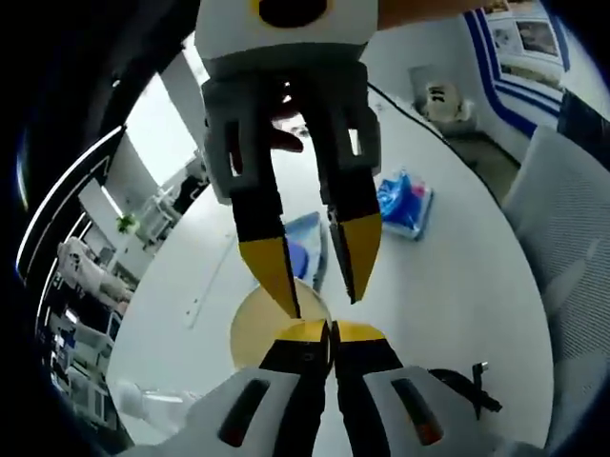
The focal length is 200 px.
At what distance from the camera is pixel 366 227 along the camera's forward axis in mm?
93

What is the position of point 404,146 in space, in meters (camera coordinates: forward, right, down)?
(0.502, 0.224, -0.249)

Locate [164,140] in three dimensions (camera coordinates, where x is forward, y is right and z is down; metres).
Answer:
(2.426, -2.831, -1.657)

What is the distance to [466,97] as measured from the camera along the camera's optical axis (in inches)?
39.57

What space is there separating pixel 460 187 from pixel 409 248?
0.18 metres

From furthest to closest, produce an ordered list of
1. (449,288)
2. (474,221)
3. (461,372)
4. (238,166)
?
(474,221), (449,288), (461,372), (238,166)

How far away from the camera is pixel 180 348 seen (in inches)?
11.06

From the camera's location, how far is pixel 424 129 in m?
0.55

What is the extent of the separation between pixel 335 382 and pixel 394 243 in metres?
0.21

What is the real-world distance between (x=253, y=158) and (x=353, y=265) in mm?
68

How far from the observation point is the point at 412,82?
1.11 meters

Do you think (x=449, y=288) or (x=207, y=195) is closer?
(x=449, y=288)

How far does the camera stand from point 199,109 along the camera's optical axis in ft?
6.66

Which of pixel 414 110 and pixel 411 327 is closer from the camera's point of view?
pixel 411 327

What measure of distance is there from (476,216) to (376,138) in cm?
27.6

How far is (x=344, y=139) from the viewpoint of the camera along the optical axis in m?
0.08

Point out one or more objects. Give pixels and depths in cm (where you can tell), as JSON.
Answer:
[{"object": "white worktop", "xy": [448, 276], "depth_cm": 21.9}, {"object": "blue disc", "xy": [303, 249], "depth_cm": 33.5}, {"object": "yellowish paper cup", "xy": [262, 328]}, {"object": "crumpled blue wrapper", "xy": [405, 202], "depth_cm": 31.4}]

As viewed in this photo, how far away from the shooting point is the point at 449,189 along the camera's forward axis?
321mm
